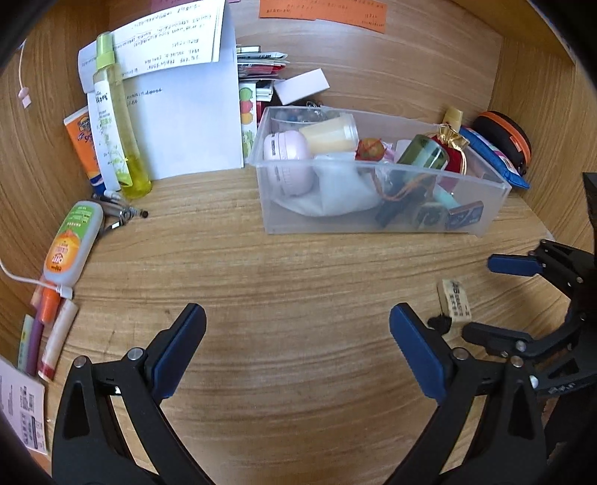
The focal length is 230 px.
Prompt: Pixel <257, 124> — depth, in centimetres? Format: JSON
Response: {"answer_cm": 26.0}

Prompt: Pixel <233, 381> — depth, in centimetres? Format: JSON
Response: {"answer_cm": 11.7}

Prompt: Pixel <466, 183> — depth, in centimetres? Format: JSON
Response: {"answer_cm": 16.0}

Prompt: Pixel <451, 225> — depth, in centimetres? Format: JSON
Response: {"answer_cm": 20.6}

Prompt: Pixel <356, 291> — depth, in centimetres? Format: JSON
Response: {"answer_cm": 16.7}

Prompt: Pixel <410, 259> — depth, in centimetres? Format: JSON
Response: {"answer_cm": 19.0}

